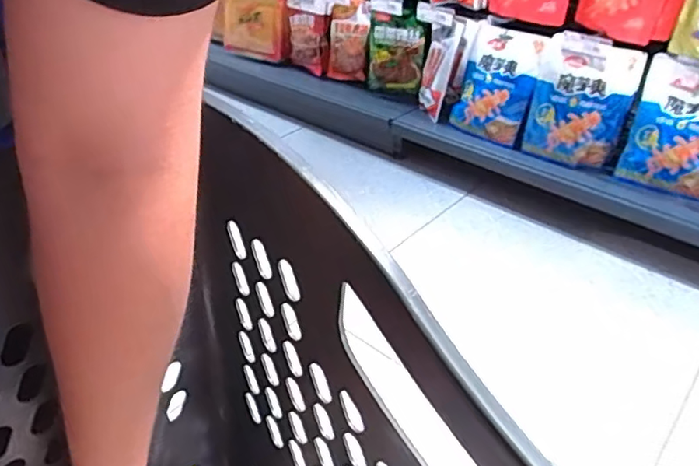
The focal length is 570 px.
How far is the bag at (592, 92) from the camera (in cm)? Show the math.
Endpoints: (600, 38), (560, 164)
Real size ≈ 29.2 cm
Apparent size = √((600 - 560)² + (164 - 38)²) = 132 px
Distance from the camera = focal length · real size / apparent size = 570 · 29.2 / 132 = 126.1 cm
